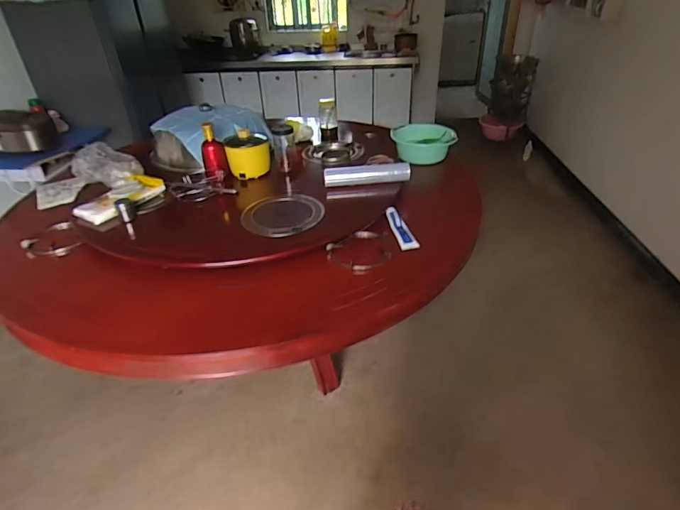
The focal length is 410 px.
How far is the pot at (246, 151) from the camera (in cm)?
155.5
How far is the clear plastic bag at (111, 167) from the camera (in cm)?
147.6
